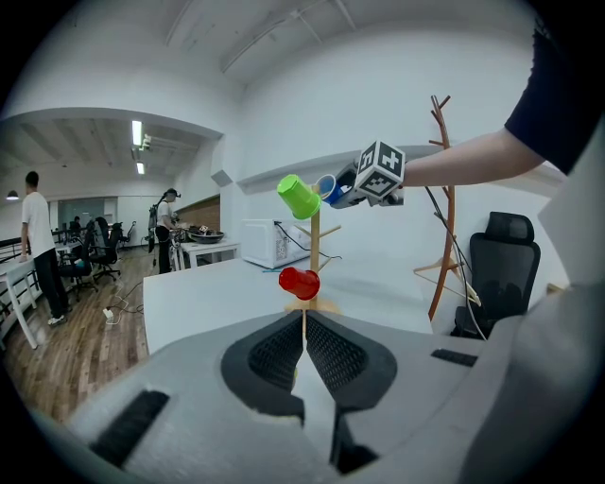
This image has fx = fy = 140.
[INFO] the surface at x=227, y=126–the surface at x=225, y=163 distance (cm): 54
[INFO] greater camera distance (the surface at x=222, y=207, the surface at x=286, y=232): surface at x=222, y=207
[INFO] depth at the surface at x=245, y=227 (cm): 78
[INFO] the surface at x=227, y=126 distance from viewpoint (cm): 143
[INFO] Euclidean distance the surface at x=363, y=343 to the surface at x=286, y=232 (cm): 68
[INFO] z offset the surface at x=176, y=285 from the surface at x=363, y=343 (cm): 39
